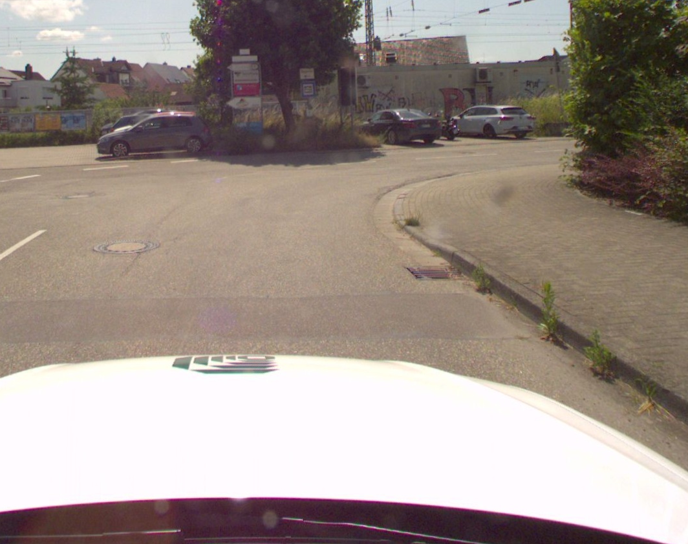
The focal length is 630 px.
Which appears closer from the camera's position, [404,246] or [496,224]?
[404,246]

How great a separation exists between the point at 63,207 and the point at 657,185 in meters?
8.98

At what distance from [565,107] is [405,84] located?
71.0 ft

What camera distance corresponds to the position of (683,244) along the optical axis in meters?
6.86

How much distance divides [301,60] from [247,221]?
15.4m

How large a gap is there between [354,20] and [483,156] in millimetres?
7042

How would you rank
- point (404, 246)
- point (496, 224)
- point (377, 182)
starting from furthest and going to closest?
point (377, 182) > point (496, 224) > point (404, 246)

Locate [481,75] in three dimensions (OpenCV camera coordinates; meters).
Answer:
(6.94, -10.00, 33.08)

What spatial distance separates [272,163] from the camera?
19.5 m

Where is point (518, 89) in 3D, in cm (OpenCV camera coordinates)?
(907, -963, 3463)

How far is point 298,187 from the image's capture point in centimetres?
1361

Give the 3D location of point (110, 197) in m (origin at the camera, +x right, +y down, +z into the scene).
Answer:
(-4.62, -1.35, 11.82)

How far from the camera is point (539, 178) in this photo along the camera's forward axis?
13597 mm

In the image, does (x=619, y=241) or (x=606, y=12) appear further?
(x=606, y=12)

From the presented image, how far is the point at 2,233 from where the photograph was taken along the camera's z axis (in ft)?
26.9

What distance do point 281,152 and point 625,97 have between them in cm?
1422

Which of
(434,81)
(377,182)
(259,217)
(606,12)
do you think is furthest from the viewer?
(434,81)

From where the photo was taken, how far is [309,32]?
21991mm

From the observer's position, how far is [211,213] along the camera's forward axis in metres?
9.88

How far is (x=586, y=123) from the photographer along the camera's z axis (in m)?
11.7

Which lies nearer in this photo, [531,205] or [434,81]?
[531,205]

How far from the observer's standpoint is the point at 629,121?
10072 mm

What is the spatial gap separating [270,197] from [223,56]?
1322 centimetres
